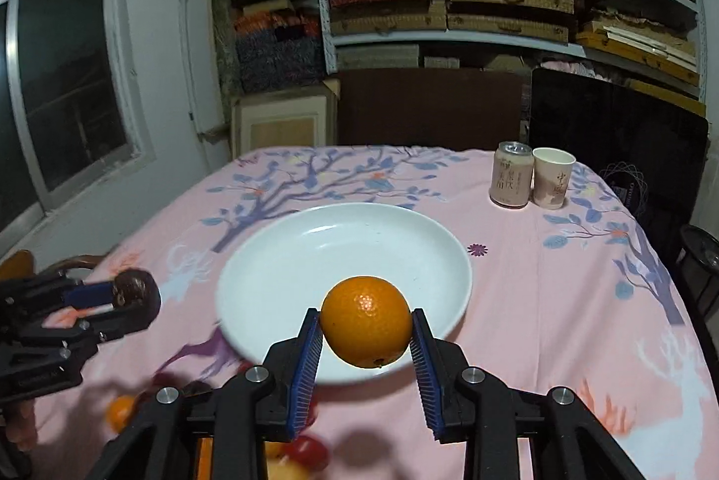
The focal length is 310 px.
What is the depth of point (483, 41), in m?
1.021
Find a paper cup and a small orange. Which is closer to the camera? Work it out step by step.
Paper cup: at (553, 164), depth ≈ 38.0 cm
Small orange: at (365, 317), depth ≈ 10.8 cm
Depths: 10.8 < 38.0
Closer to the camera: small orange
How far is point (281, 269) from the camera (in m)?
0.350
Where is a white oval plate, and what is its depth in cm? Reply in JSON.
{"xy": [283, 272], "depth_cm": 34.5}
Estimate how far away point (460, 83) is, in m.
1.142
